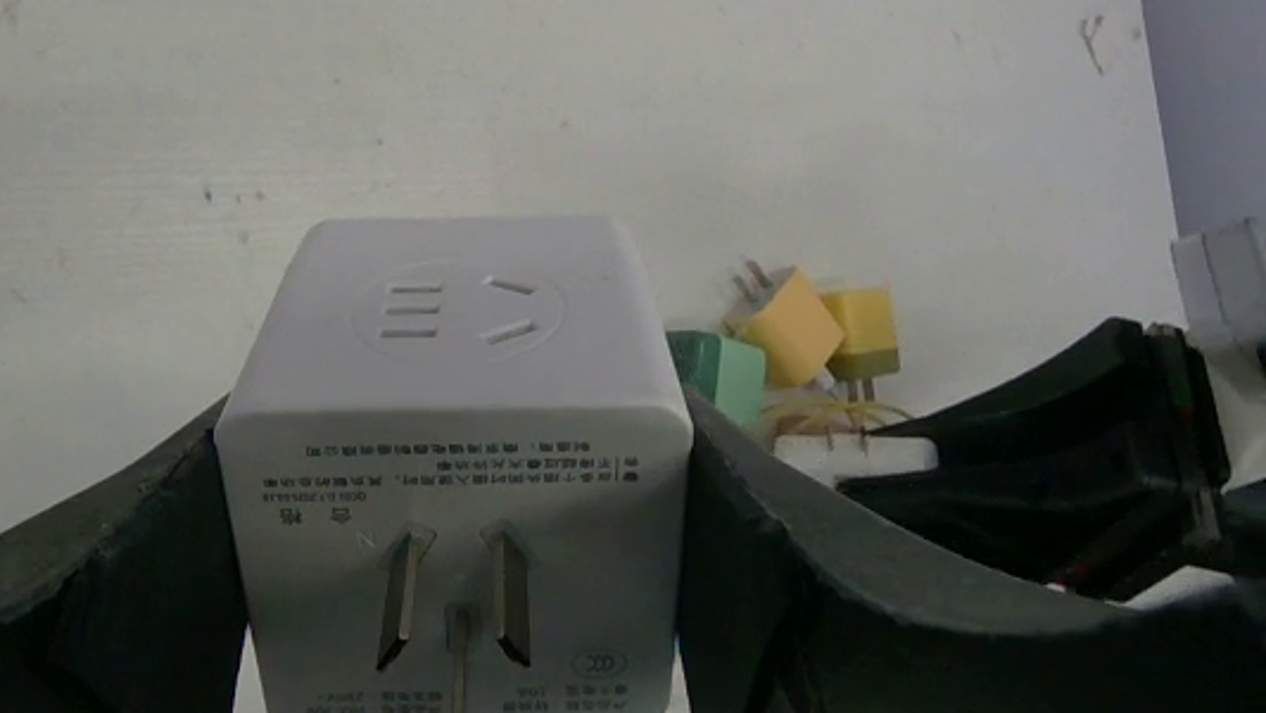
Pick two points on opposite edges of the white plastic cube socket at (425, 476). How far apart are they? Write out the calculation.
Real size ≈ 5.8 cm
Opposite edges: (225, 480), (685, 472)
Size in the image = √((685 − 225)² + (480 − 472)²) = 460 px
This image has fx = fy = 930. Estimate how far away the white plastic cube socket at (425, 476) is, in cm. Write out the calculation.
Distance from the camera = focal length × real size ÷ size in the image = 930 × 5.8 ÷ 460 = 11.7 cm
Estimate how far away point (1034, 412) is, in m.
0.34
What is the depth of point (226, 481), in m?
0.12
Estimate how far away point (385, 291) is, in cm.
14.0
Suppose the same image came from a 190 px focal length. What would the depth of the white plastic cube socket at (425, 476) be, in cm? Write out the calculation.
Distance from the camera = focal length × real size ÷ size in the image = 190 × 5.8 ÷ 460 = 2.4 cm
